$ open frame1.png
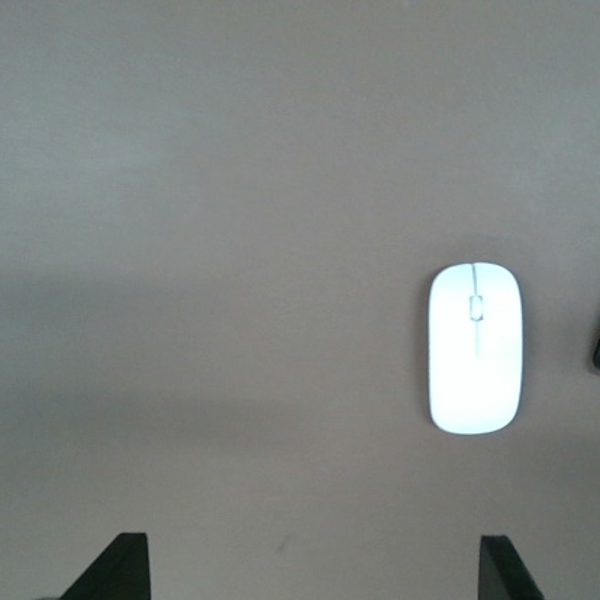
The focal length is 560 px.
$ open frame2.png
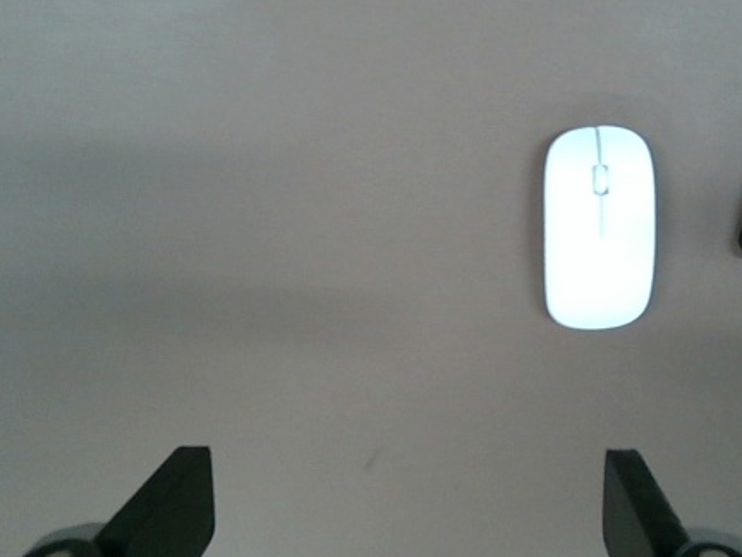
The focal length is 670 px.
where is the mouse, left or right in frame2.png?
right
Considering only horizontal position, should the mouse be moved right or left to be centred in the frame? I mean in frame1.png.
left
